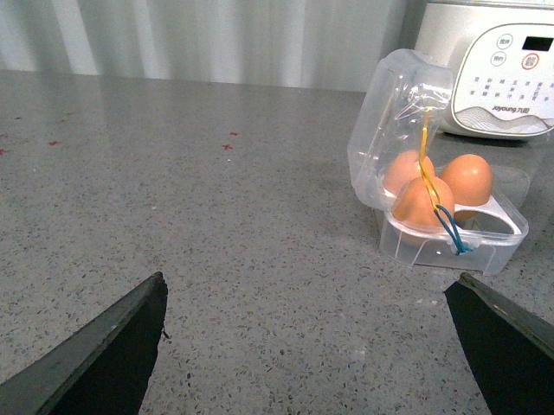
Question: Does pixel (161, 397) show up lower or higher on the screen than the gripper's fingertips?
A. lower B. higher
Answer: A. lower

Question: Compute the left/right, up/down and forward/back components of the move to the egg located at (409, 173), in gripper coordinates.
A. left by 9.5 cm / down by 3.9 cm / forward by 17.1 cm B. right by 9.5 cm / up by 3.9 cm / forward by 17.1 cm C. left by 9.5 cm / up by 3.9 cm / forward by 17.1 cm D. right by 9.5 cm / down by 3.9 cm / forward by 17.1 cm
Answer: D. right by 9.5 cm / down by 3.9 cm / forward by 17.1 cm

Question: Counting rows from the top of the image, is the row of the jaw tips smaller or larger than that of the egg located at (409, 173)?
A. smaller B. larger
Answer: B. larger

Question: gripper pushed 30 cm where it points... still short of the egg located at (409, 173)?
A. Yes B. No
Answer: B. No

